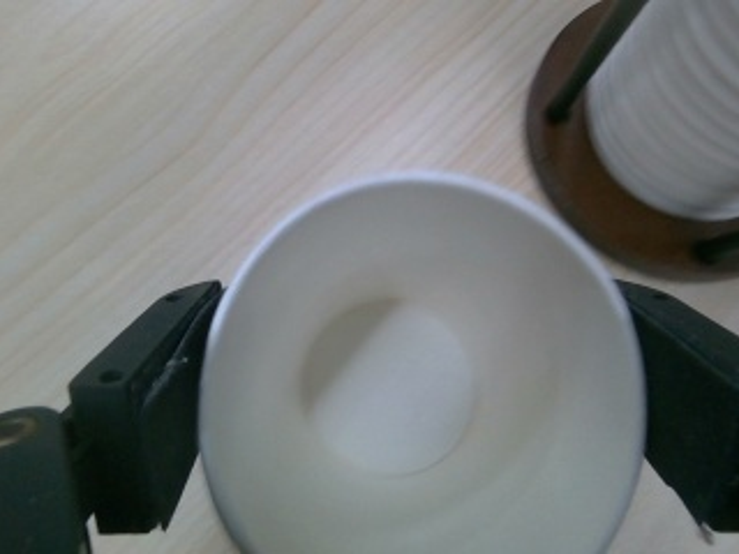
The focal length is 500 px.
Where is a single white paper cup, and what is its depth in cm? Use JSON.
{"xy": [421, 382], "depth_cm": 15.0}
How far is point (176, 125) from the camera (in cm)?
17.5
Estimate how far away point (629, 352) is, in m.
0.081
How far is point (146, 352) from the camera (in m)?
0.071
